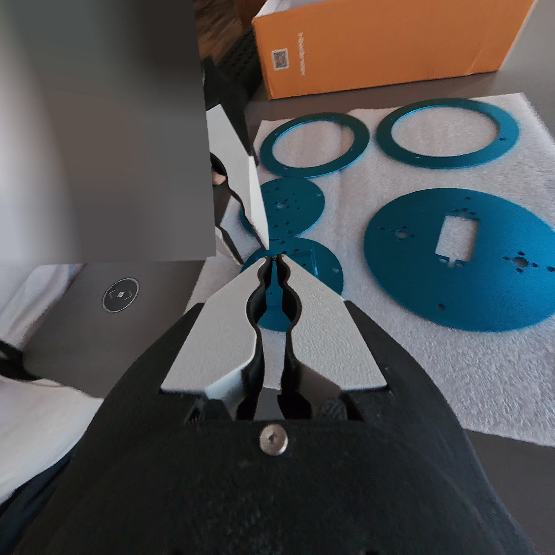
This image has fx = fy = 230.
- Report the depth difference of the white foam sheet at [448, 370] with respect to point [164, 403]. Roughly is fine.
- 67 millimeters
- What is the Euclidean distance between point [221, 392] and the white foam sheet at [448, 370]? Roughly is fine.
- 128 millimeters
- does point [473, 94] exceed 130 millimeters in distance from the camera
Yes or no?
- Yes
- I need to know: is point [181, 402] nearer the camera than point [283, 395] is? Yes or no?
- Yes
